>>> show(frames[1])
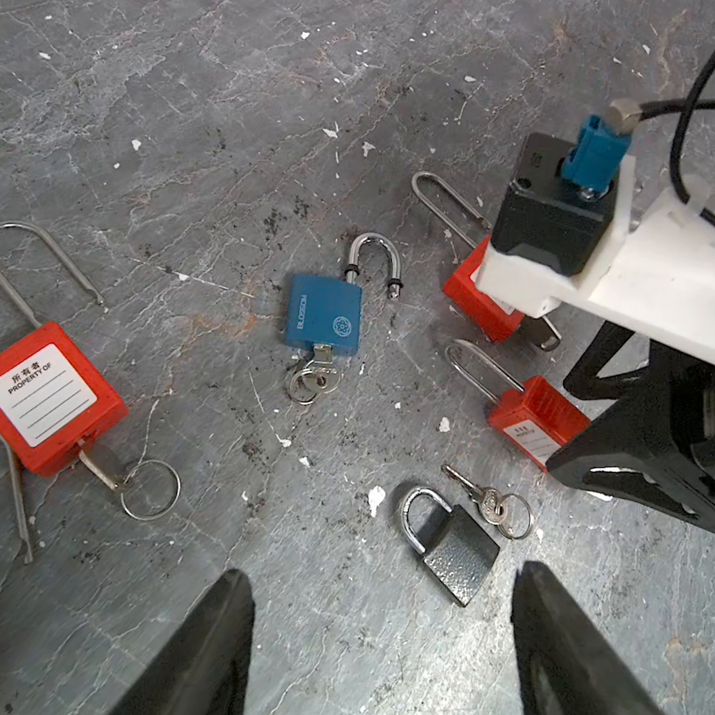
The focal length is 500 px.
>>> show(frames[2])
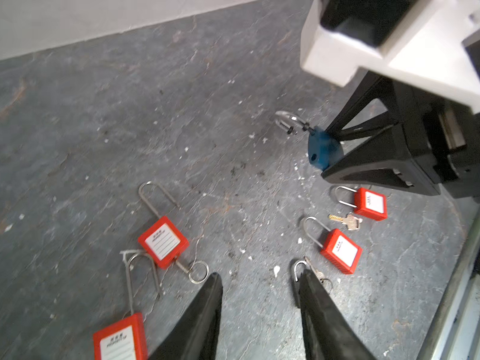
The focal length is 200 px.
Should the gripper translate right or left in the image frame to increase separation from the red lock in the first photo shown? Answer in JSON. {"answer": "right"}
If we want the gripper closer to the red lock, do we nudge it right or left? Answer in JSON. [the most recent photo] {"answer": "right"}
